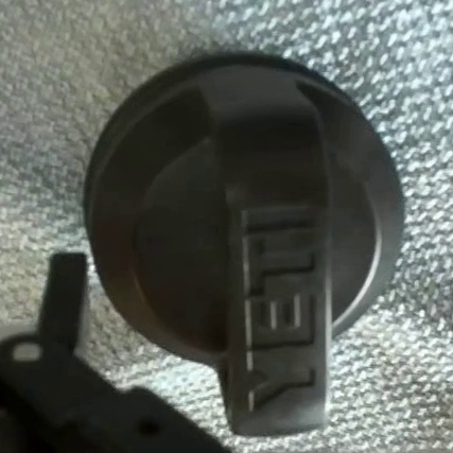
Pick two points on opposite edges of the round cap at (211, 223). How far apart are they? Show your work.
Real span: about 7.3 cm
Opposite edges: (88, 168), (375, 297)
Span in pixels = sqrt((375 - 88)^2 + (297 - 168)^2) = 315 px
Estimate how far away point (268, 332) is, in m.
0.148
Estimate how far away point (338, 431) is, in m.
0.260
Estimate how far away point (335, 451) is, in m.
0.263
